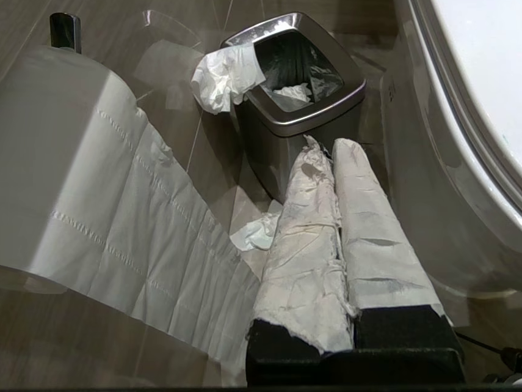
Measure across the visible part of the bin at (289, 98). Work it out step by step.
Physical span ~ 21.9 cm
Opposite edges: (238, 130), (353, 60)
Span in the image = sqrt((353 - 238)**2 + (130 - 60)**2) = 135 px
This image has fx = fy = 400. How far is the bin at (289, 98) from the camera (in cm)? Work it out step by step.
Depth = focal length * physical span / span in the image = 400 * 21.9 / 135 = 64.9 cm
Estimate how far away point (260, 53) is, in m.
0.683
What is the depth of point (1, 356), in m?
0.244
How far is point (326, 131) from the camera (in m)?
0.608
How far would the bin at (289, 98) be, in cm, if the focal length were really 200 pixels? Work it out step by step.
Depth = focal length * physical span / span in the image = 200 * 21.9 / 135 = 32.4 cm
